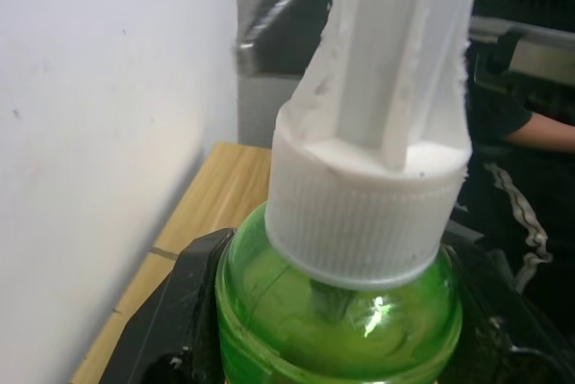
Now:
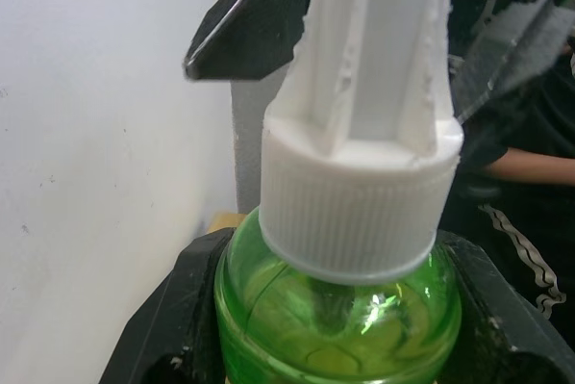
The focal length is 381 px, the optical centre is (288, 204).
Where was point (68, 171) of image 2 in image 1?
[65, 62]
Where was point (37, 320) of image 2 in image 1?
[29, 215]
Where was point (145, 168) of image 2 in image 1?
[146, 78]
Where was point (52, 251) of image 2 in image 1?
[46, 145]
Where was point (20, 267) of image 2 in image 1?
[12, 155]
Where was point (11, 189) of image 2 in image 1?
[1, 66]
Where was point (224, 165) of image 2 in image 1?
[226, 94]
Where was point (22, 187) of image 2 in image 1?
[14, 67]
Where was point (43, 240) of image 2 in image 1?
[37, 131]
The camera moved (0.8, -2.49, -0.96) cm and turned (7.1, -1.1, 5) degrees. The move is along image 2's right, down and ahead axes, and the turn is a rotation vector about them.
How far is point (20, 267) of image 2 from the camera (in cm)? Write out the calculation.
Match in image 1: (12, 155)
Lens distortion: small
Without the rotation = (12, 155) rotated by (-7.1, 1.1, -5) degrees = (23, 226)
Shift in y = 226 - 267 = -41 px
Pixels from centre = 226 - 204 = 22 px
Depth = (focal length * move down - pixels from centre * move ahead) / shift = (381 * (-2.49) - 22 * (-0.96)) / (-41) = (-948.69 - (-21.12)) / (-41) = -927.57 / (-41) = 22.6 cm
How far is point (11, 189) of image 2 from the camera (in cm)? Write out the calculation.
Match in image 1: (1, 66)
Lens distortion: small
Without the rotation = (1, 66) rotated by (-7.1, 1.1, -5) degrees = (13, 143)
Shift in y = 143 - 189 = -46 px
Pixels from centre = 143 - 204 = -61 px
Depth = (focal length * move down - pixels from centre * move ahead) / shift = (381 * (-2.49) - (-61) * (-0.96)) / (-46) = (-948.69 - 58.56) / (-46) = -1007.25 / (-46) = 21.9 cm
